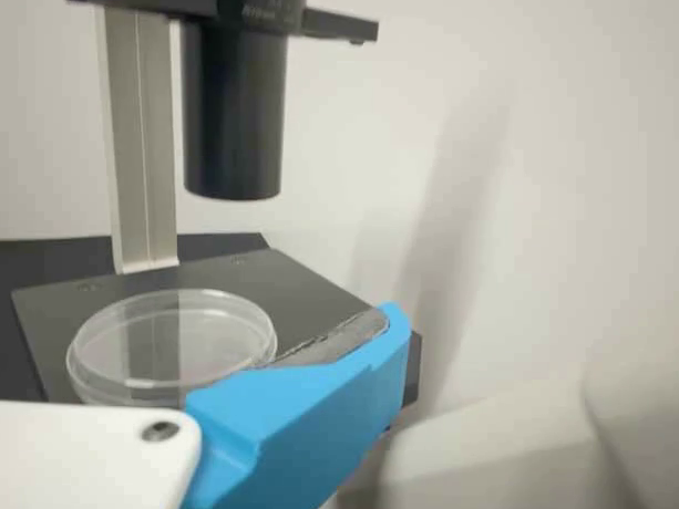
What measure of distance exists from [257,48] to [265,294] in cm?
16.1

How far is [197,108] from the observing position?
19.9 cm

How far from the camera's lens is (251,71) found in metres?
0.193

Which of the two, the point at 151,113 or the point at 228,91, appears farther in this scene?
the point at 151,113

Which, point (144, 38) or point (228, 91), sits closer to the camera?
point (228, 91)

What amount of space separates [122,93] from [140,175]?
54 millimetres

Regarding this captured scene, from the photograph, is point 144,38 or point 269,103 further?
point 144,38

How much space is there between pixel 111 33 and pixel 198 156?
0.484 feet

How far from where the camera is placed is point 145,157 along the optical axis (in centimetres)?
33.1

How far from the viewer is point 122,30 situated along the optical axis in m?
0.296

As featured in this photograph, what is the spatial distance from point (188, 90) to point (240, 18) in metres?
0.040

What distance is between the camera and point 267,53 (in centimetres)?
19.4

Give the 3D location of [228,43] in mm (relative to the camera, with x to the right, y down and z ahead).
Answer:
(-43, -81, 187)

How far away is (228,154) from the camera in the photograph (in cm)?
20.2

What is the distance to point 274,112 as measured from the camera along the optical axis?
20.6cm

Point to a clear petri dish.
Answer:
(172, 344)

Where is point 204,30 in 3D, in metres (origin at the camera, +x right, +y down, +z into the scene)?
(-0.052, -0.086, 0.186)

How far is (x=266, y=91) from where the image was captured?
0.655 ft
